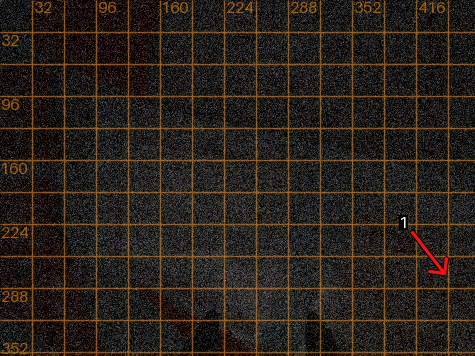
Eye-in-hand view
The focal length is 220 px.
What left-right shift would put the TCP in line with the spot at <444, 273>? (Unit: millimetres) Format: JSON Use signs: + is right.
{"right_mm": 102}
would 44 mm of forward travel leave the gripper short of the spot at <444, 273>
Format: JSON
{"result": false}
